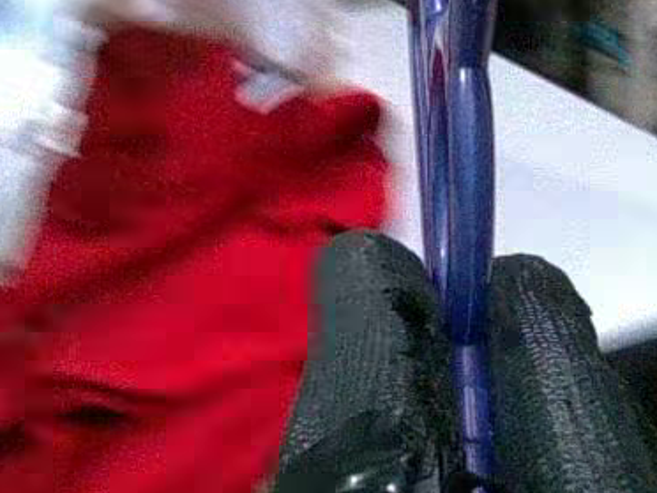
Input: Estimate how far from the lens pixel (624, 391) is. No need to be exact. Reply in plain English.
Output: Somewhere near 7 cm.
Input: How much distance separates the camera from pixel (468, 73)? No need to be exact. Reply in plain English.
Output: Looks like 8 cm.
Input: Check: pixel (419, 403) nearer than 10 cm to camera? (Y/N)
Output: Y
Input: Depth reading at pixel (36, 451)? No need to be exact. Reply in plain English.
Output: Its depth is about 25 cm.
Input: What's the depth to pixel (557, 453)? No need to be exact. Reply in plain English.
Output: It's roughly 6 cm from the lens.
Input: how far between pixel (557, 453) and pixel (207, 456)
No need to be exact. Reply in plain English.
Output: Looks like 20 cm.
